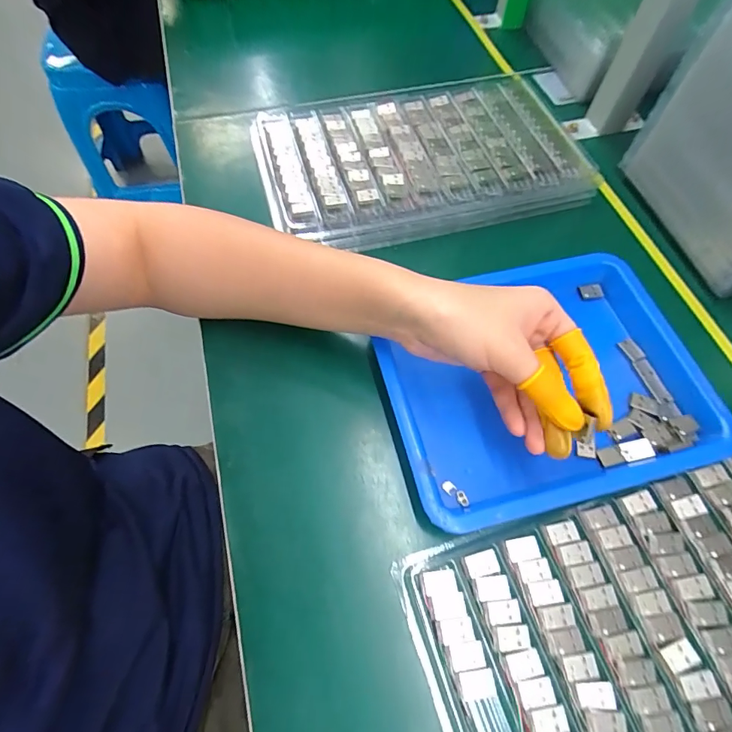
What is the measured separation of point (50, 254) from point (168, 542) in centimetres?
24.2

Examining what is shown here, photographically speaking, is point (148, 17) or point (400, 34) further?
point (148, 17)

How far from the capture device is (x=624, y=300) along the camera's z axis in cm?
34.5

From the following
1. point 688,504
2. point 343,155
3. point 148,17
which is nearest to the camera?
point 688,504

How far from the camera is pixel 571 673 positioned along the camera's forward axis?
229mm

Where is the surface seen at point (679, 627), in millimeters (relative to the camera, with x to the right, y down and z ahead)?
(176, 148, 239)

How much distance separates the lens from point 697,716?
0.22 meters

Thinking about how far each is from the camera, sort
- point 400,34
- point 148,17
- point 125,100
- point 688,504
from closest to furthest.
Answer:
point 688,504 < point 400,34 < point 148,17 < point 125,100

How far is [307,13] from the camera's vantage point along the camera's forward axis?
65.2 centimetres

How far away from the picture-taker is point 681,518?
0.27m

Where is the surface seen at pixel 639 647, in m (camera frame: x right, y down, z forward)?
(0.151, 0.156, 0.234)

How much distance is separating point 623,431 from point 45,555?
1.224 ft

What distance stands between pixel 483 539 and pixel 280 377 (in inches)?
7.03

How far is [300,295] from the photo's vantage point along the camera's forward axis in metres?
0.28

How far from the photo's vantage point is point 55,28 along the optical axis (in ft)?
2.99

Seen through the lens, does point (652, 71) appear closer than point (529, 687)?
No

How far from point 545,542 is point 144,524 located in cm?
31.1

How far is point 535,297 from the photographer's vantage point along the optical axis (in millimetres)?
248

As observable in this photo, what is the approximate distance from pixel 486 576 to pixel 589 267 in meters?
0.25

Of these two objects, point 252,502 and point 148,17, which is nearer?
point 252,502

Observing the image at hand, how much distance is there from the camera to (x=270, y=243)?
278 millimetres

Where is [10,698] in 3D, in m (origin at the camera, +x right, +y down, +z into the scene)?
(-0.178, 0.166, 0.212)

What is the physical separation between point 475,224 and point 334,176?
0.435 ft
